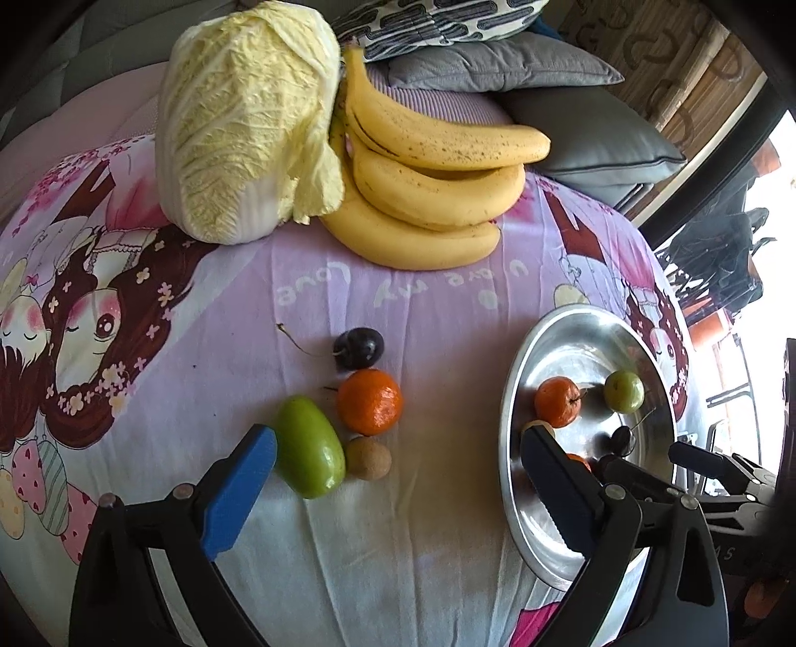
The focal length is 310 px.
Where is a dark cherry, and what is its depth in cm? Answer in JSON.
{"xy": [358, 347], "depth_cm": 17.3}
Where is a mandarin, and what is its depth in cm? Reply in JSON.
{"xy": [369, 400], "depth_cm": 16.0}
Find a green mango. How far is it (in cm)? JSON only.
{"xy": [309, 446], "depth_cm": 13.9}
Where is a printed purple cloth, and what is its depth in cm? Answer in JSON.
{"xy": [447, 572], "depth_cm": 14.9}
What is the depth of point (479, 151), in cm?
17.9
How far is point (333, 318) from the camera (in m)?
0.198
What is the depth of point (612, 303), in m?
0.285
